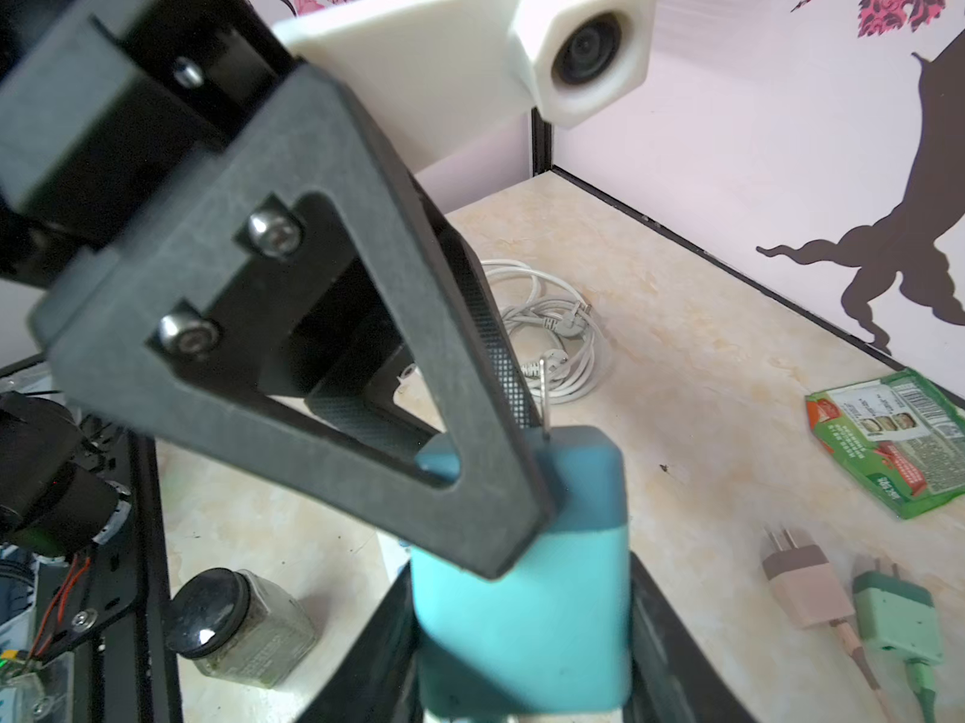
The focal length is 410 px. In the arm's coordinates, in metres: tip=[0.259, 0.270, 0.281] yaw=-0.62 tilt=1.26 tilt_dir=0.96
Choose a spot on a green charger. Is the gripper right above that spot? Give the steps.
Green charger: pixel (898, 626)
Going straight down, the gripper lands at: (518, 574)
Gap right in the image ≈ 0.261 m
Gap up in the image ≈ 0.039 m (measured parallel to the ground, though from here the point appears below the landing spot)
Image right, in the arm's axes = (cos(yaw), sin(yaw)) = (cos(-0.62), sin(-0.62)) = (0.814, -0.581)
Image up, in the arm's axes = (-sin(yaw), cos(yaw)) = (0.581, 0.814)
Move = gap right · image right + gap up · image up = 0.261 · (0.814, -0.581) + 0.039 · (0.581, 0.814) = (0.235, -0.120) m
New position = tip + move = (0.259, 0.270) + (0.235, -0.120) = (0.494, 0.150) m
Length of the move = √(0.235² + (-0.120)²) = 0.264 m
Lined up (within 0.02 m)? 0.264 ≥ 0.02, so no
